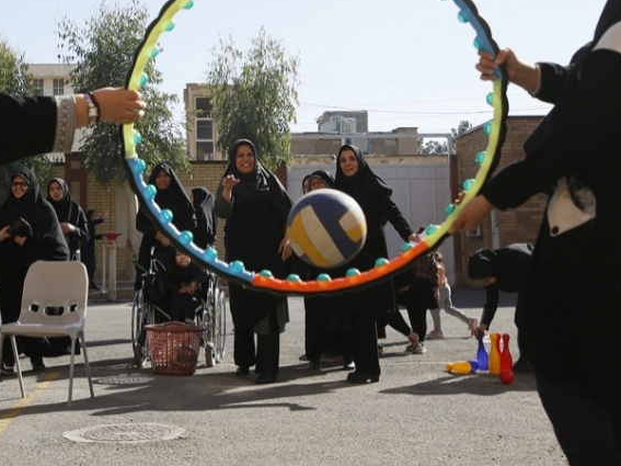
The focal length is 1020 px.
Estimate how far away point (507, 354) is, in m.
10.414
